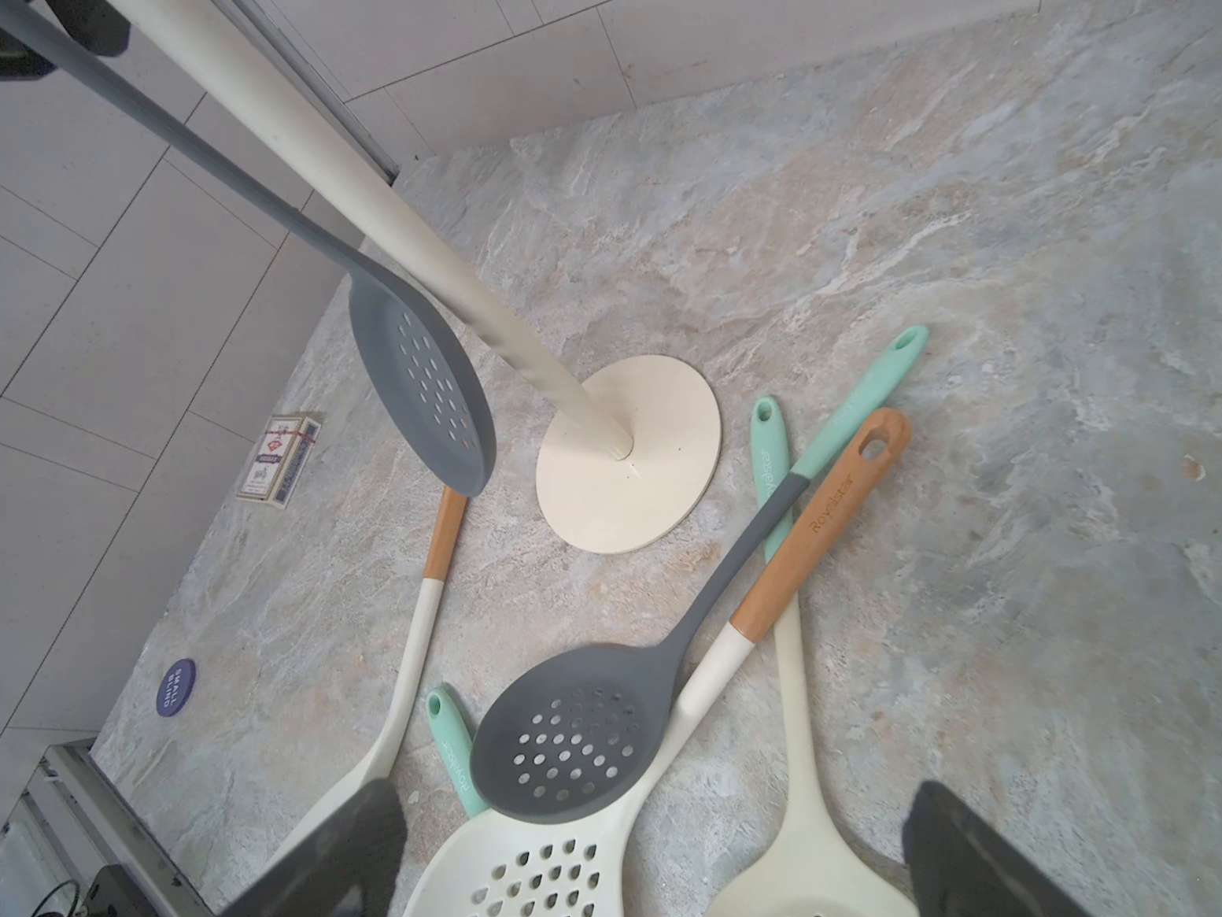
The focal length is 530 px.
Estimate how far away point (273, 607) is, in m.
0.484
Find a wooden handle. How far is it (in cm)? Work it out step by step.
Pixel: (854, 477)
Opposite edges: (740, 632), (900, 413)
Size in the image = sqrt((900 - 740)^2 + (632 - 413)^2) = 271 px
Physical size: about 12.6 cm
Depth = focal length * physical size / size in the image = 530 * 12.6 / 271 = 24.6 cm
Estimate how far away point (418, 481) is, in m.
0.460
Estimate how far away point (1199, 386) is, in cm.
24.4
